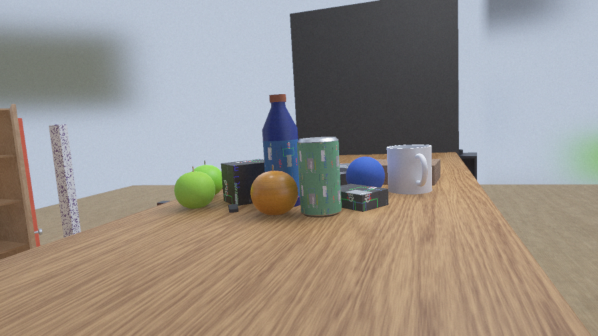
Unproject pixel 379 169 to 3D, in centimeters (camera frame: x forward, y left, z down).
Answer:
(72.5, -15.1, 0.3)

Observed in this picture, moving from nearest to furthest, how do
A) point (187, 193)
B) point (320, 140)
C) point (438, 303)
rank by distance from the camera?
point (438, 303)
point (320, 140)
point (187, 193)

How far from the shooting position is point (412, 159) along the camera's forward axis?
2.388ft

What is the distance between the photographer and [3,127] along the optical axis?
5.878 ft

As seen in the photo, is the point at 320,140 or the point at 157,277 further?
the point at 320,140

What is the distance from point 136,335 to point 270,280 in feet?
0.420

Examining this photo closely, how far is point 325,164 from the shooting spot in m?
0.589

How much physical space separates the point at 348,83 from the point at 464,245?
46.21 inches

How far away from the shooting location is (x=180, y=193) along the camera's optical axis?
0.689m

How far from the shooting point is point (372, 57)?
1495 mm

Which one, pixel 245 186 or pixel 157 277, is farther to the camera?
pixel 245 186

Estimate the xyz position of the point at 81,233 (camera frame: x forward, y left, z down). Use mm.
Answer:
(588, 330, 100)

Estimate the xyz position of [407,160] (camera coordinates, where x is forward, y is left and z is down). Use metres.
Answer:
(0.730, -0.204, -0.014)

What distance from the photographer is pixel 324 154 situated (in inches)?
23.10

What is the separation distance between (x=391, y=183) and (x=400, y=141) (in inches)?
30.89

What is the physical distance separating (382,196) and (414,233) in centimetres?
15.5

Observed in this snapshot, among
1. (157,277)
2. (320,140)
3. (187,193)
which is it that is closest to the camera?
(157,277)

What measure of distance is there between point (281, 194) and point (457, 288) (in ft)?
1.042

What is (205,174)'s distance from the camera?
716 mm

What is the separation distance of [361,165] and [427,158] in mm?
129

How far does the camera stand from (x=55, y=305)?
0.346 m

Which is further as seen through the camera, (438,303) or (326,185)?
(326,185)

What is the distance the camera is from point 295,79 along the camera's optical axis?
160.1 centimetres
